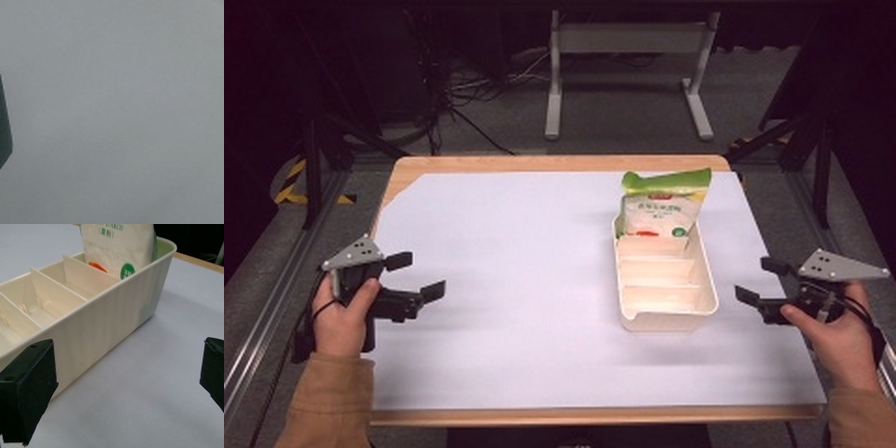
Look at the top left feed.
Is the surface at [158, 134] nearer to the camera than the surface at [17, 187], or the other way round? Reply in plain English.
Going with the surface at [17, 187].
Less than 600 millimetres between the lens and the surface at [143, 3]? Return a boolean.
True
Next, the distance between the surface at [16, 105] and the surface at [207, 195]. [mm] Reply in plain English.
The distance is about 146 millimetres.
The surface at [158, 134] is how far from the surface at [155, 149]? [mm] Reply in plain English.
About 14 millimetres, straight-line.
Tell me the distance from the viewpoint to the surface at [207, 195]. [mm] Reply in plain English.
215 millimetres.
